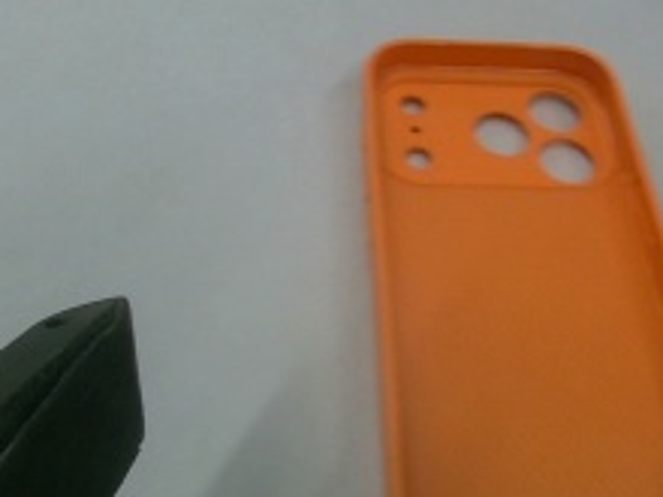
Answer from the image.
Q: distance camera point (46,420)
Use centimeters.
A: 6
Q: Do you think point (405,257) or point (88,435) is closer to the camera?
A: point (88,435)
Q: Depth reading at point (453,260)? Use centimeters.
A: 16
Q: Point (616,230) closer than 8.7 cm to the lens?
A: no
Q: Tell me how far into the scene point (357,468) sits, measured from the camera. Use centimeters.
A: 13
Q: Please tell me the depth of point (462,91) as seen from the camera. Use centimeters.
A: 20
Q: Measure the straight-line distance from point (46,420) to point (462,91). Use centimeters.
A: 16
